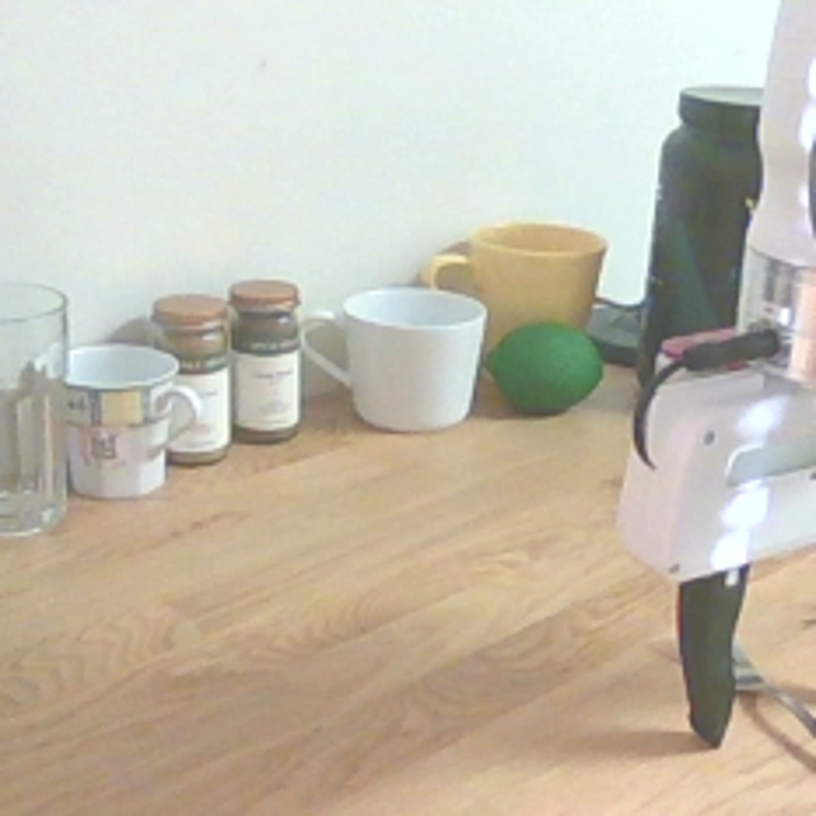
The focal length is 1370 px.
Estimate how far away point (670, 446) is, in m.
0.536
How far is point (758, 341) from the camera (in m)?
0.548
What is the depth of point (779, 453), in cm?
56.3
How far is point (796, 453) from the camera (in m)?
0.568
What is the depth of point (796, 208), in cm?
52.9
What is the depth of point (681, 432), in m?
0.532
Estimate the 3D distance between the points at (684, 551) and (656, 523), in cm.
1.9
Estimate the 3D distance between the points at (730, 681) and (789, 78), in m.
0.256
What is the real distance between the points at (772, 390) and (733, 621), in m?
0.108
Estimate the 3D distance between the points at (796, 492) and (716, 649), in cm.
7.8
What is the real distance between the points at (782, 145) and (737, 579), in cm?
18.0
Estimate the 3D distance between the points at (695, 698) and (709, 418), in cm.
15.6
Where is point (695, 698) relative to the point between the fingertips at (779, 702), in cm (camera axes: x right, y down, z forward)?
-4.5, -0.5, -2.3
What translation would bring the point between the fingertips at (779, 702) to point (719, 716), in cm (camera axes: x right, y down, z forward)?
-3.6, 0.2, -3.6
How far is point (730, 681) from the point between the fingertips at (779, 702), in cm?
5.5
